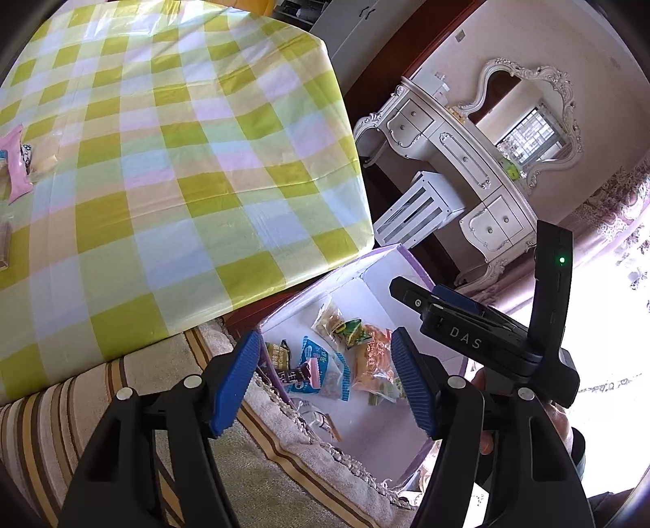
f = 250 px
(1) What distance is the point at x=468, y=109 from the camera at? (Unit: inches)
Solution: approximately 47.5 in
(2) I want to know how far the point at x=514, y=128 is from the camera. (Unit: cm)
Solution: approximately 285.7 cm
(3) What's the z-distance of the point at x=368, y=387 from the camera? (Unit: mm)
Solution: approximately 336 mm
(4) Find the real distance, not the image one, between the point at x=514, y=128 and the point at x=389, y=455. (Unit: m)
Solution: approximately 4.882 m
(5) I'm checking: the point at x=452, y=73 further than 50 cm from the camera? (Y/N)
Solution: Y
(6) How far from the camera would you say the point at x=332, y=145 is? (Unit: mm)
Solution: approximately 308 mm
